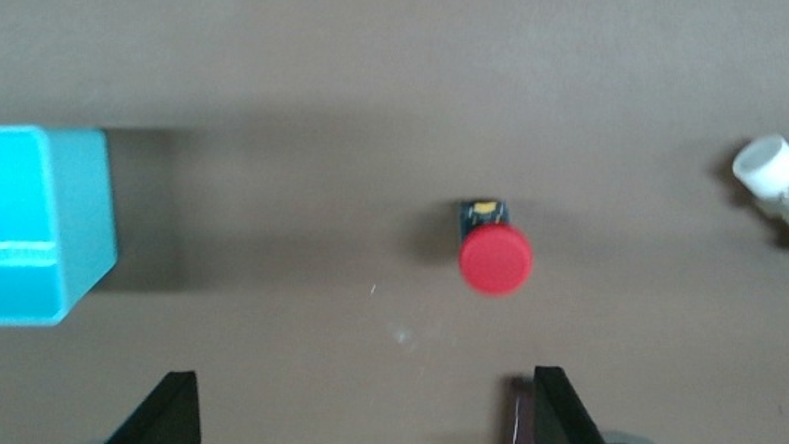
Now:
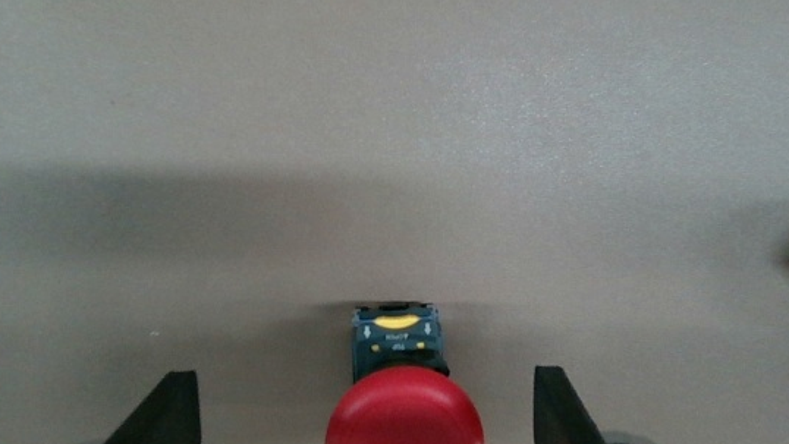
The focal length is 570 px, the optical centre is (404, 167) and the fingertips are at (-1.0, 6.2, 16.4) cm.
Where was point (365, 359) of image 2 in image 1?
[471, 226]
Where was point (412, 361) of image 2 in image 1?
[495, 224]
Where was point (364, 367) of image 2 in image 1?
[469, 228]
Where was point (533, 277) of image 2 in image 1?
[559, 184]
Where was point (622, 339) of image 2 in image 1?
[612, 220]
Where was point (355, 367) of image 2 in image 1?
[464, 231]
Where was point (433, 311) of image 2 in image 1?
[504, 202]
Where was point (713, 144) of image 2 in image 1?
[667, 95]
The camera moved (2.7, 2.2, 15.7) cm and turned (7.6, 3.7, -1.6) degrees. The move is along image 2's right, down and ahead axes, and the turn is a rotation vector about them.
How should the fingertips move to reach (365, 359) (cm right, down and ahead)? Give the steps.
Match in image 1: (471, 226)
Lens distortion: small
Corrected for the turn = (471, 226) rotated by (-7.6, -3.7, 1.6) degrees = (432, 305)
Shift in x = 432 - 365 = 67 px
Pixels from centre = 432 - 404 = 28 px
Depth = (focal length * move right - pixels from centre * move ahead) / shift = (570 * 2.7 - 28 * 15.7) / 67 = (1539 - 439.6) / 67 = 1099.4 / 67 = 16.4 cm
Right of the camera = (x - centre x) * depth / focal length = (365 - 404) * 16.4 / 570 = -1.1 cm
Down from the camera = (y - centre y) * depth / focal length = (359 - 167) * 16.4 / 570 = 5.5 cm
Offset = (right, down, depth) - fingertips = (-1.1, 5.5, 16.4) - (-1.0, 6.2, 16.4) = (-0.1, -0.7, 0.0) cm
Between the fingers? yes
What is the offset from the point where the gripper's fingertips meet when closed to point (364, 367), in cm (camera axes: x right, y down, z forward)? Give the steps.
Match in image 1: (469, 228)
Lens distortion: small
Corrected for the turn = (469, 228) rotated by (-7.6, -3.7, 1.6) degrees = (430, 307)
Shift in x = 430 - 364 = 66 px
Pixels from centre = 430 - 404 = 26 px
Depth = (focal length * move right - pixels from centre * move ahead) / shift = (570 * 2.7 - 26 * 15.7) / 66 = (1539 - 408.2) / 66 = 1130.8 / 66 = 17.1 cm
Right of the camera = (x - centre x) * depth / focal length = (364 - 404) * 17.1 / 570 = -1.2 cm
Down from the camera = (y - centre y) * depth / focal length = (367 - 167) * 17.1 / 570 = 6.0 cm
Offset = (right, down, depth) - fingertips = (-1.2, 6.0, 17.1) - (-1.0, 6.2, 16.4) = (-0.2, -0.2, 0.7) cm
Between the fingers? maybe
